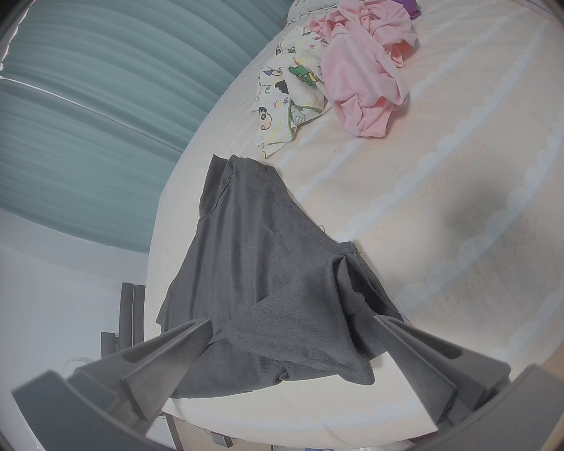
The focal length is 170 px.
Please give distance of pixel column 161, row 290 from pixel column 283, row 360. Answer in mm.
567 millimeters.
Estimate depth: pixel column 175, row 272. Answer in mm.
442 millimeters.
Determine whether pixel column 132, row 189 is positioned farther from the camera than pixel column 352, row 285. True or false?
True.
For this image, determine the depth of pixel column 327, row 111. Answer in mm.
225 millimeters.
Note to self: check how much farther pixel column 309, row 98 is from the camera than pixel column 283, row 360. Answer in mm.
68 millimeters.
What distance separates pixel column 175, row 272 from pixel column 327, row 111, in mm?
525 millimeters.
